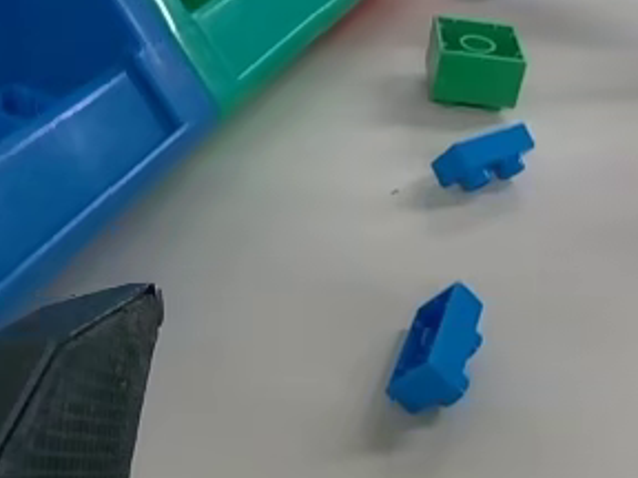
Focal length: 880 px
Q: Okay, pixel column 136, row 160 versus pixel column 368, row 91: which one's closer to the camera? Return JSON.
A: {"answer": "pixel column 136, row 160"}
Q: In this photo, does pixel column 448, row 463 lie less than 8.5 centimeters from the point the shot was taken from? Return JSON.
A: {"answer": false}
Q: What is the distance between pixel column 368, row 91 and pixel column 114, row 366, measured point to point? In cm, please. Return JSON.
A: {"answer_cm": 26.3}
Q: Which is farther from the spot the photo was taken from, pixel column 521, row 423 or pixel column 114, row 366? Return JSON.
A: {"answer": "pixel column 521, row 423"}
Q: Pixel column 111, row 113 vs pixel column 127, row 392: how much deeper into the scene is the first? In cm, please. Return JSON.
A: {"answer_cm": 12.8}
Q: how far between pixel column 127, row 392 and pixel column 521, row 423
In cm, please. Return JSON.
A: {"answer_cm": 14.2}
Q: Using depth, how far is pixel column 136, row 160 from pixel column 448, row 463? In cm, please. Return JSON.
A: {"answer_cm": 10.6}
